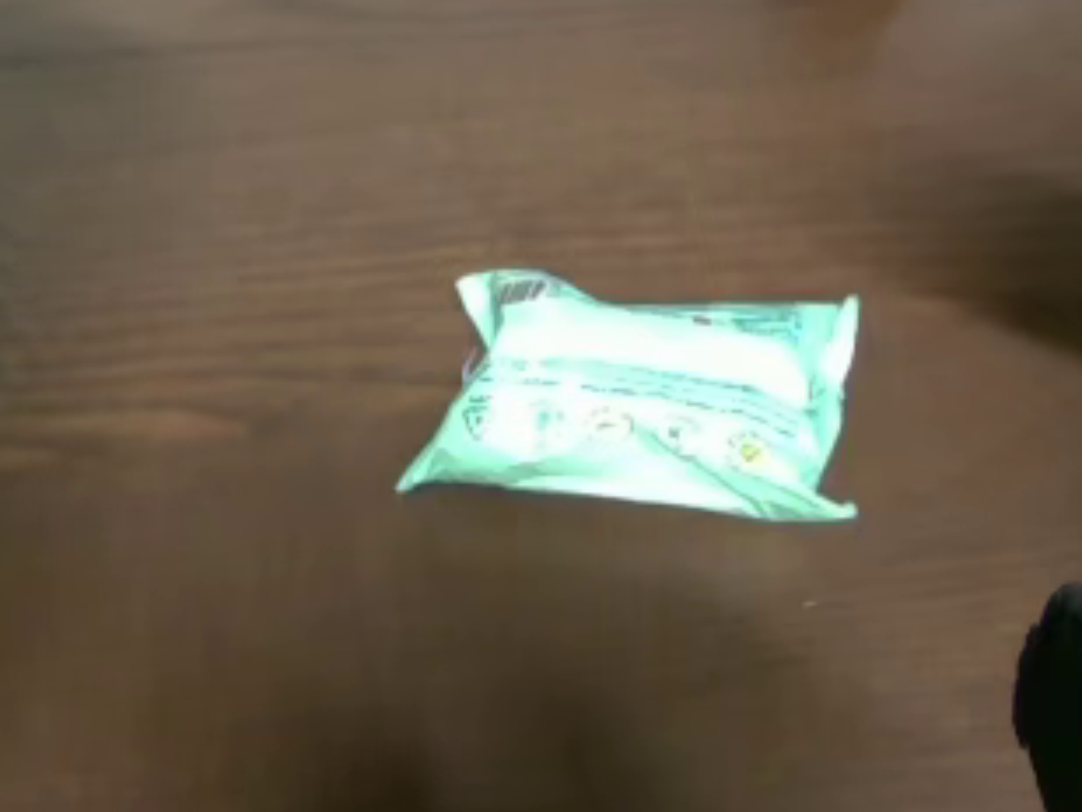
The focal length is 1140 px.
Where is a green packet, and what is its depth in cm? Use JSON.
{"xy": [653, 404], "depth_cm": 31.9}
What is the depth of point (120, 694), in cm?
29.0
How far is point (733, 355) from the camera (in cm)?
33.0
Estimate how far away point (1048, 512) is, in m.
0.307
